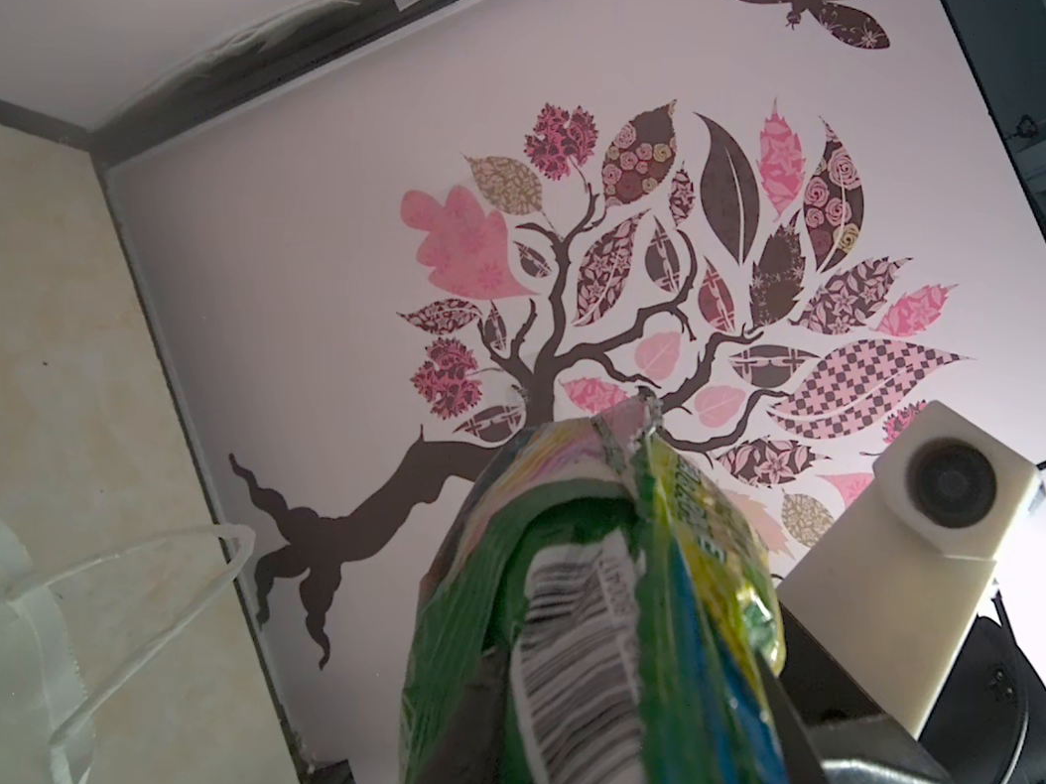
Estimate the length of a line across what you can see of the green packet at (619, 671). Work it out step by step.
Physical span ≈ 4.9 cm
Endpoints: (405, 688), (780, 660)
Span in the image = √((780 - 405)² + (688 - 660)²) = 376 px
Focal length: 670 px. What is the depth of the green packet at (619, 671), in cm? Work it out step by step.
Distance from the camera = focal length · physical span / span in the image = 670 · 4.9 / 376 = 8.7 cm
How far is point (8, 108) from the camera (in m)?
0.682
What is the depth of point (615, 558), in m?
0.087
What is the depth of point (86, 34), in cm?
66.9
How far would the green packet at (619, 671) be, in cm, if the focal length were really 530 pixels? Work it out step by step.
Distance from the camera = focal length · physical span / span in the image = 530 · 4.9 / 376 = 6.9 cm
